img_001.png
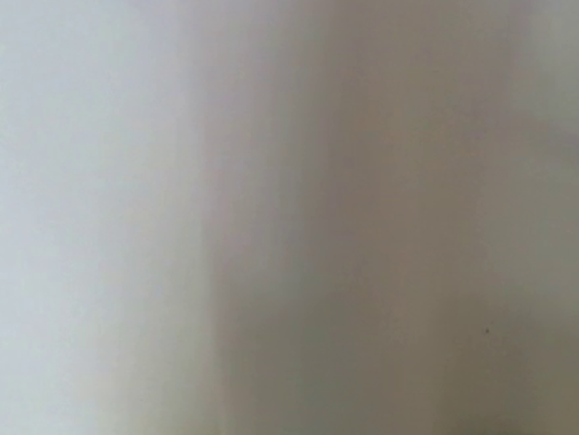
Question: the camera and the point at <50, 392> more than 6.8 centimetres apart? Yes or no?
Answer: Yes

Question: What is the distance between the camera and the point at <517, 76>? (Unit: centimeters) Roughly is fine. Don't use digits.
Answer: Eight centimetres

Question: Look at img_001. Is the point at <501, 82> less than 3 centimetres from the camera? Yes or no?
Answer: No

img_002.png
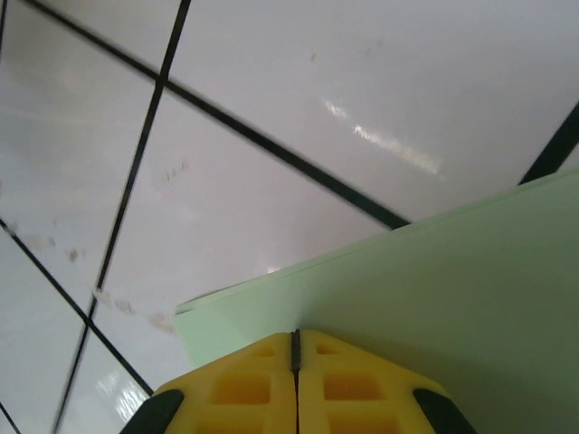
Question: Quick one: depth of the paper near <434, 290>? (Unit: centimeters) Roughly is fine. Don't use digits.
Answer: Eight centimetres

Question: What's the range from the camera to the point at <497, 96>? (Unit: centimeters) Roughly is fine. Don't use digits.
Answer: Seven centimetres

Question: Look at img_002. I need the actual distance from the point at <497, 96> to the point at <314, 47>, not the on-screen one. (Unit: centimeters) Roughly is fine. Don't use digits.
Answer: Four centimetres

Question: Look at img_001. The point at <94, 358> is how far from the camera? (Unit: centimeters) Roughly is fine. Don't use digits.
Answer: Ten centimetres

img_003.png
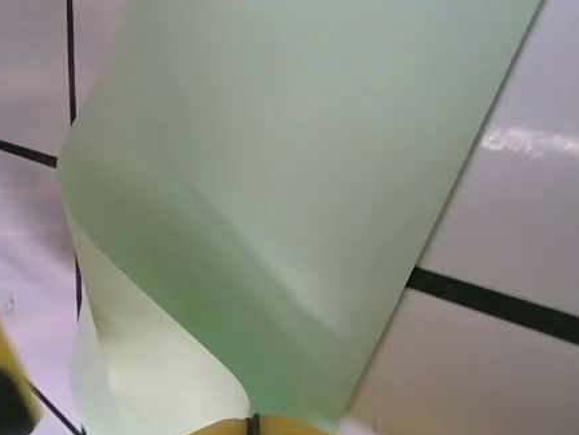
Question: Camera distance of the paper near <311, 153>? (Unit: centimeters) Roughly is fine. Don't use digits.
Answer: Ten centimetres

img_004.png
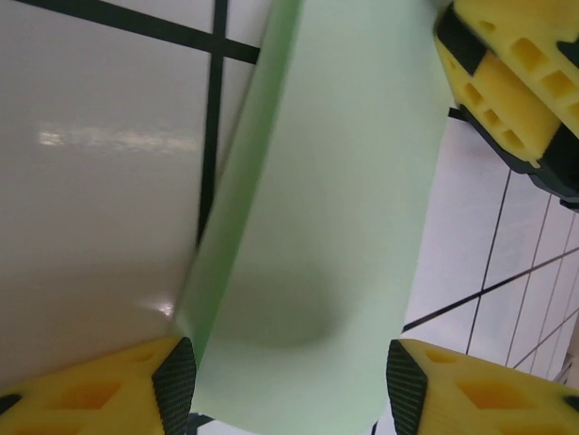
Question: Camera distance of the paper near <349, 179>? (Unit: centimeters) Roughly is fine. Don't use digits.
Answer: Twelve centimetres

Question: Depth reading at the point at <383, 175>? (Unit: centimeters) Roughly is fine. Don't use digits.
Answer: Fourteen centimetres

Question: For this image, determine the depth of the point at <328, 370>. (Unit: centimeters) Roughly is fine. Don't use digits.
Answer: Fourteen centimetres

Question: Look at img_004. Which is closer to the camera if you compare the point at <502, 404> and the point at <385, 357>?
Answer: The point at <502, 404>

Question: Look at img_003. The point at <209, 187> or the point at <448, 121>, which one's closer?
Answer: The point at <448, 121>

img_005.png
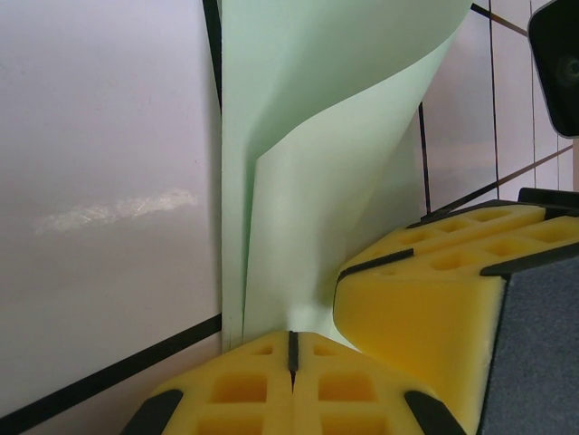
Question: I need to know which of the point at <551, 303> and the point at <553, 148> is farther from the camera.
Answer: The point at <553, 148>

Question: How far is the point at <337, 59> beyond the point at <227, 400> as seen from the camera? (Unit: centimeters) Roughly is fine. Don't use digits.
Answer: Four centimetres

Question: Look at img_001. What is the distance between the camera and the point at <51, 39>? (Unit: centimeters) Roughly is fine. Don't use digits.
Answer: Ten centimetres

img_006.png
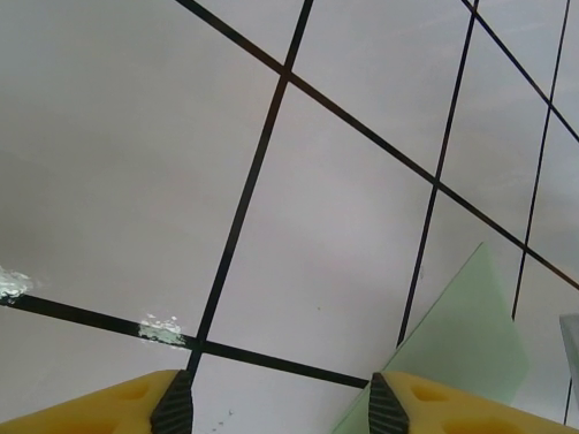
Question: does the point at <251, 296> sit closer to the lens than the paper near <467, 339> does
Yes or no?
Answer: Yes

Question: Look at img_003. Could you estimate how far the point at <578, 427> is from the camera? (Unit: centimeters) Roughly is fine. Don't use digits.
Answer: Seven centimetres

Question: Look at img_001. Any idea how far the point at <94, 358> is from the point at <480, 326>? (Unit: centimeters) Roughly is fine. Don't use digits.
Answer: Six centimetres

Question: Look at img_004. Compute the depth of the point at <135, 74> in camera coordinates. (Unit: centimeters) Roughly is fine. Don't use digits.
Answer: Seven centimetres

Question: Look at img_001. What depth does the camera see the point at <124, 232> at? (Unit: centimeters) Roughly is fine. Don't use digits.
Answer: Ten centimetres

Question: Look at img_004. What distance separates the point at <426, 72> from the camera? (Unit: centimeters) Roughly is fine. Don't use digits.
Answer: Fourteen centimetres

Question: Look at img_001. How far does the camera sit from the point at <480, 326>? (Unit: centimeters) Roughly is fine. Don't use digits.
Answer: Nine centimetres

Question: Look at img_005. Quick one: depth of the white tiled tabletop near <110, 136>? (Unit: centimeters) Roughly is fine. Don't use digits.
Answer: Seven centimetres

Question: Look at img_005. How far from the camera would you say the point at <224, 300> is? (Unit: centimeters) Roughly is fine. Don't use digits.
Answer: Nine centimetres

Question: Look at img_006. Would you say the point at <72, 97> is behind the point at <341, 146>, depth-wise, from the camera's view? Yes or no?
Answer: No

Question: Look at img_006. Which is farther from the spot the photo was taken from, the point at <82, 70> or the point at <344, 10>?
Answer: The point at <344, 10>

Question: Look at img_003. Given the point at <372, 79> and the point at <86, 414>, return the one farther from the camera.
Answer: The point at <86, 414>

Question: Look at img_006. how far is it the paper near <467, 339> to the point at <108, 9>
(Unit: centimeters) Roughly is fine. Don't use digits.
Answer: Twenty-two centimetres

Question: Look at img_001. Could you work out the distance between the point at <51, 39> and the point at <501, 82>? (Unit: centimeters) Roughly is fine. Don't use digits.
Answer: Six centimetres

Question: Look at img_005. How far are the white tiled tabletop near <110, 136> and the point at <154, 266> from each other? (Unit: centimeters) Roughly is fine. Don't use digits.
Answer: Three centimetres

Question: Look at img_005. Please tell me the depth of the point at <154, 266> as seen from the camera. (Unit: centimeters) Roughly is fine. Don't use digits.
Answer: Seven centimetres

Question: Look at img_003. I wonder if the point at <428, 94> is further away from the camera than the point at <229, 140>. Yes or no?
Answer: No

